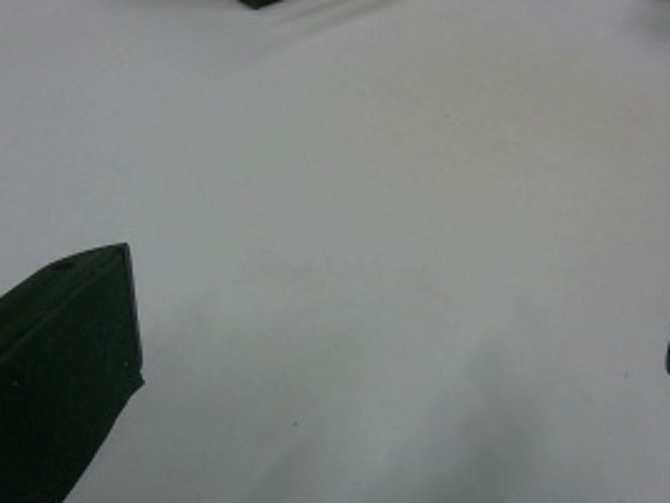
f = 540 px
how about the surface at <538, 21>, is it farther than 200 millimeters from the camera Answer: Yes.
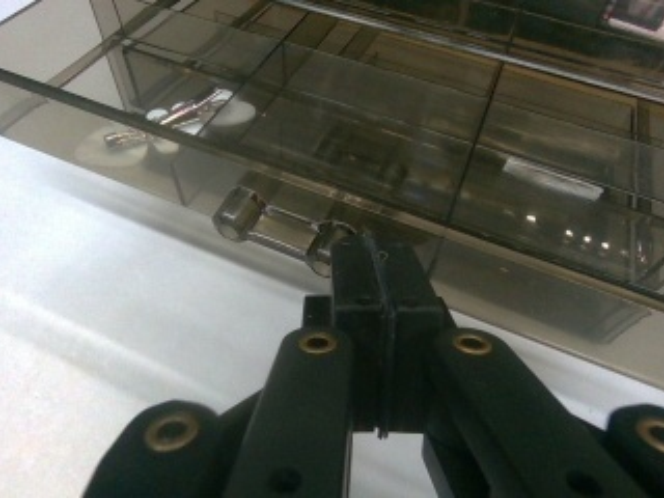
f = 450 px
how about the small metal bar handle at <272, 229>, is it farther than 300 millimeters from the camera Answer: No.
